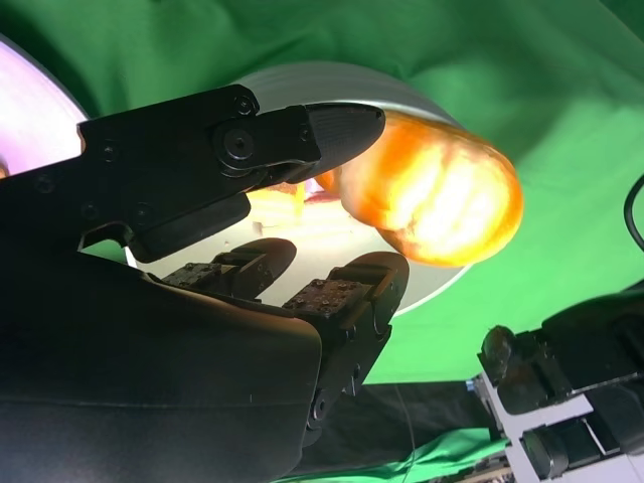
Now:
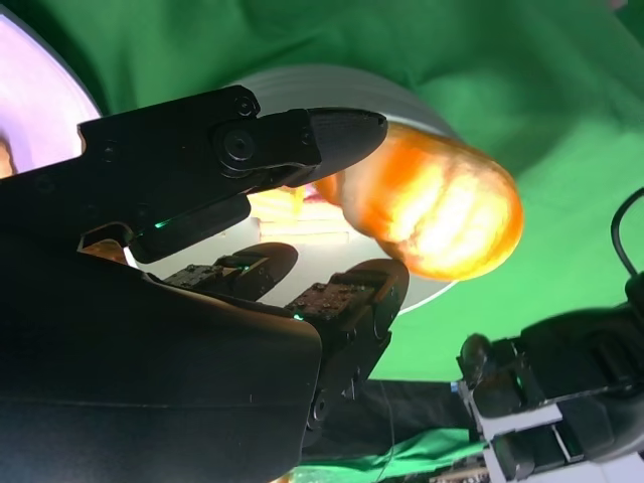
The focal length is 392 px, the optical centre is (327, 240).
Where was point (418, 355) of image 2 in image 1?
[431, 355]
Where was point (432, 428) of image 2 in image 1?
[451, 429]
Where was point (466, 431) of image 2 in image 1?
[486, 429]
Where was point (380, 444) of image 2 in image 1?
[401, 450]
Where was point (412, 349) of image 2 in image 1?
[424, 349]
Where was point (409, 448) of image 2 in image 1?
[430, 451]
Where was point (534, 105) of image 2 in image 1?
[527, 88]
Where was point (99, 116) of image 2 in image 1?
hidden
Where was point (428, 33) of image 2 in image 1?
[415, 25]
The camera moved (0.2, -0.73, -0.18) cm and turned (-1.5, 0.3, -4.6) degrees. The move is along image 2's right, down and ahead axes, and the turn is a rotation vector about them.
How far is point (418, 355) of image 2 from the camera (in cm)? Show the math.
Match in image 1: (431, 355)
Lens distortion: small
Corrected for the turn = (431, 355) rotated by (1.5, -0.3, 4.6) degrees = (419, 352)
Disparity in y = 352 − 355 = -3 px, too small to triangulate
Depth ≈ 64.9 cm
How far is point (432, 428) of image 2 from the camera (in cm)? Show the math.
Match in image 1: (451, 429)
Lens distortion: small
Corrected for the turn = (451, 429) rotated by (1.5, -0.3, 4.6) degrees = (432, 425)
Disparity in y = 425 − 428 = -3 px, too small to triangulate
Depth ≈ 104.9 cm
